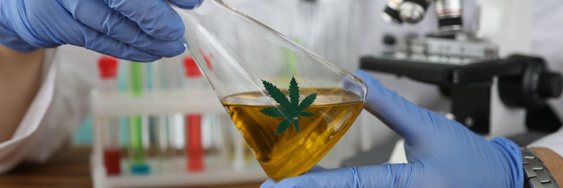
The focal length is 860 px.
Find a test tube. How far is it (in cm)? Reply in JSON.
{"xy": [110, 122], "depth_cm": 101.7}
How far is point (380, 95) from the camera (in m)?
0.732
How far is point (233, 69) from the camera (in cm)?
66.9
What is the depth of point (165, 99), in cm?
101.4
